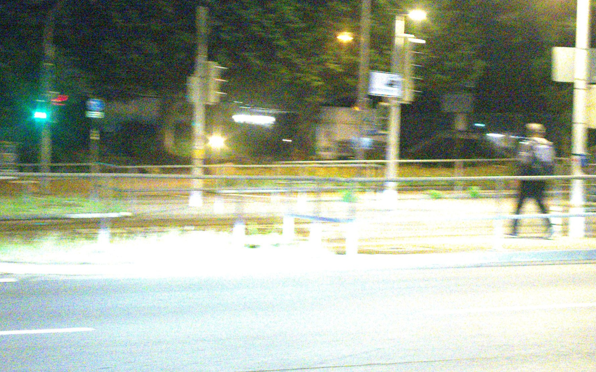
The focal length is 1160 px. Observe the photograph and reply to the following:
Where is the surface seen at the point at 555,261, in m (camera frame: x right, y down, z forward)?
(3.10, 0.90, 13.95)

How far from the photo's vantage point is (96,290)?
444 inches

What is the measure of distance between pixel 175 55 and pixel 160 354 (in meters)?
36.8

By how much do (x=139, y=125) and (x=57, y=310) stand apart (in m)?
41.5

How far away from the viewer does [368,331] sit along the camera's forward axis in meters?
9.24

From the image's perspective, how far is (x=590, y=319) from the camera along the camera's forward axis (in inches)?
399

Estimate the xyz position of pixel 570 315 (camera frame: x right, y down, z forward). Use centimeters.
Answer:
(239, 113, 1014)

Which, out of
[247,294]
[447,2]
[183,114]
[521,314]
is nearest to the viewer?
[521,314]

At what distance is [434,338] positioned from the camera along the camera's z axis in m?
8.97

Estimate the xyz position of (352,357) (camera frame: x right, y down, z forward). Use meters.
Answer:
(0.38, 1.21, 8.21)

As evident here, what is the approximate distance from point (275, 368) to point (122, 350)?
1208 mm

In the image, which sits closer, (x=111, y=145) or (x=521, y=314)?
(x=521, y=314)

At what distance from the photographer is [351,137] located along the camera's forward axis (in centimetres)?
4783

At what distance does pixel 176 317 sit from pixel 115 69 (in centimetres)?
3570

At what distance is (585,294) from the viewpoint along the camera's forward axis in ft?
37.6

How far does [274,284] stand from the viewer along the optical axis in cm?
1172

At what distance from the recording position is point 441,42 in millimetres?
44557

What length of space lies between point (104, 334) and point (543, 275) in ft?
18.4

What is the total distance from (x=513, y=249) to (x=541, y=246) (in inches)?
30.3

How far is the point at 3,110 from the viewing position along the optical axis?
140 feet

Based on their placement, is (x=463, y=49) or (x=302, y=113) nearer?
(x=463, y=49)

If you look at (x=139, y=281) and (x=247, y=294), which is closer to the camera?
(x=247, y=294)

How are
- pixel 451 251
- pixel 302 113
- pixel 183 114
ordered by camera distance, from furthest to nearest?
pixel 302 113 > pixel 183 114 > pixel 451 251
